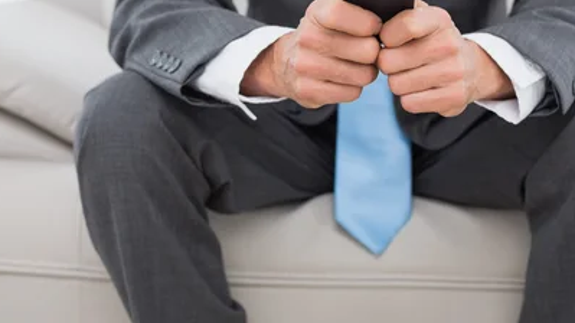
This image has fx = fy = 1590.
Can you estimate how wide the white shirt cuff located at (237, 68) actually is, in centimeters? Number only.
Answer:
7
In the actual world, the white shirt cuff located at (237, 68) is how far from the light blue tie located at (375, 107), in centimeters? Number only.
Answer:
21
